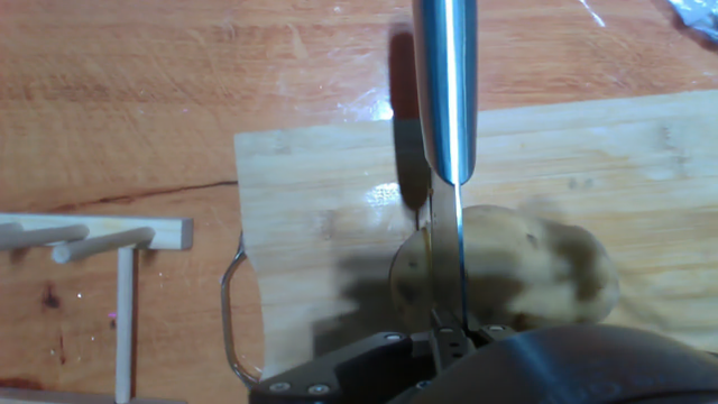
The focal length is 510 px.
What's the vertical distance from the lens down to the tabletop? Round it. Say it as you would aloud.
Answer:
Thirty-four centimetres.
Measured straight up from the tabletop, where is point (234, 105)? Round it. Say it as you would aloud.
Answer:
Zero centimetres.
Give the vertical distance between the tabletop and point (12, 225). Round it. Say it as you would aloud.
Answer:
Three centimetres.
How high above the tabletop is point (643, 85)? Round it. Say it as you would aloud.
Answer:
Zero centimetres.
